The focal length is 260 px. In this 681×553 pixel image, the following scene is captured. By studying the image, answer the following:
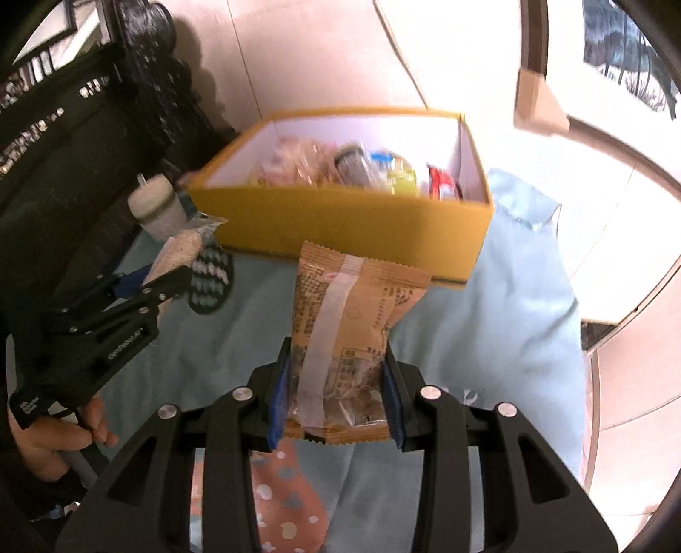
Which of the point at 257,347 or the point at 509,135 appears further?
the point at 509,135

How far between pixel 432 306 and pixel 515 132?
0.35 meters

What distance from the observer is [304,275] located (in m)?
0.11

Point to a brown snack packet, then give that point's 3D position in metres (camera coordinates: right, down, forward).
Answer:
(349, 323), at (0.005, 0.017, 0.094)

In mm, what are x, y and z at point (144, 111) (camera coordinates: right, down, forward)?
(-396, -344, 348)

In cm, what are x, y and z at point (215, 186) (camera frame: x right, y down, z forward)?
(-13.1, -9.8, 25.0)

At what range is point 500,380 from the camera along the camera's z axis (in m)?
0.20

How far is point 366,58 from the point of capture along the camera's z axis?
0.31 m

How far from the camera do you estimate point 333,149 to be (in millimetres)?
325

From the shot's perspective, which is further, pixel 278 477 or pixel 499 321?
pixel 499 321

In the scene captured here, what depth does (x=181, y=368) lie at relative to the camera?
261mm

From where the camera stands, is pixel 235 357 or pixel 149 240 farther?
pixel 149 240

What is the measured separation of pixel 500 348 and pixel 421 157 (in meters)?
0.31

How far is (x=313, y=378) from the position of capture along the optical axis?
92 mm

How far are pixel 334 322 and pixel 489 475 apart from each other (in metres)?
0.07

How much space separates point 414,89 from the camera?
332 mm

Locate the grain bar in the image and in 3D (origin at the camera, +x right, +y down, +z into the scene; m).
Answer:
(179,251), at (-0.130, -0.022, 0.189)

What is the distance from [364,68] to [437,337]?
410 mm

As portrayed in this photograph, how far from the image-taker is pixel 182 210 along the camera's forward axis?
380 millimetres
